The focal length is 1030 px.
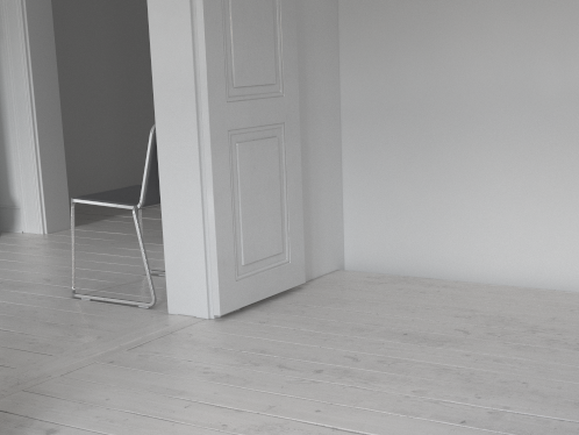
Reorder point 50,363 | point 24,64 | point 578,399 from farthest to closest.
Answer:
point 24,64
point 50,363
point 578,399

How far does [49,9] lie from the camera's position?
6.47 metres

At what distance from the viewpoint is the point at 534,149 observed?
4.59 m

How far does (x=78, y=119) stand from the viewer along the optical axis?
7857 millimetres

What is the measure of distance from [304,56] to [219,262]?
114cm

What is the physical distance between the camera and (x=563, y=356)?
359 centimetres

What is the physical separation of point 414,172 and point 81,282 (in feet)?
5.61

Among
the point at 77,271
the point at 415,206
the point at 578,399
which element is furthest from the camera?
the point at 77,271

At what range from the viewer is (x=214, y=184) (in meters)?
4.17

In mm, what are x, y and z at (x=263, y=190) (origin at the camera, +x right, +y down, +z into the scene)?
(-111, -116, 4462)

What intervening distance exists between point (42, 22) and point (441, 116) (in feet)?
9.24

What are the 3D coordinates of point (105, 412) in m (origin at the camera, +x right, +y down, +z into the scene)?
(-0.58, 0.61, 3.21)

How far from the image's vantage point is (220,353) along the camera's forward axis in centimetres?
381

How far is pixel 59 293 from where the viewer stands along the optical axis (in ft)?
16.0

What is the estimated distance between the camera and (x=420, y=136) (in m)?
4.89

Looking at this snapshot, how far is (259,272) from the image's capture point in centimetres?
448

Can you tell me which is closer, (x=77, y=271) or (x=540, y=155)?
(x=540, y=155)

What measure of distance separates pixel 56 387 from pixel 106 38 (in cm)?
502

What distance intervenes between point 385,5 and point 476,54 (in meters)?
0.51

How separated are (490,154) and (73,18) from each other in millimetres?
4117

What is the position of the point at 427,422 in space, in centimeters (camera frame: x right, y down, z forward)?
(41, 61, 301)

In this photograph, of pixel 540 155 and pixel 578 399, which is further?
pixel 540 155

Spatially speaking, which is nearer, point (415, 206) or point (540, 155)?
point (540, 155)
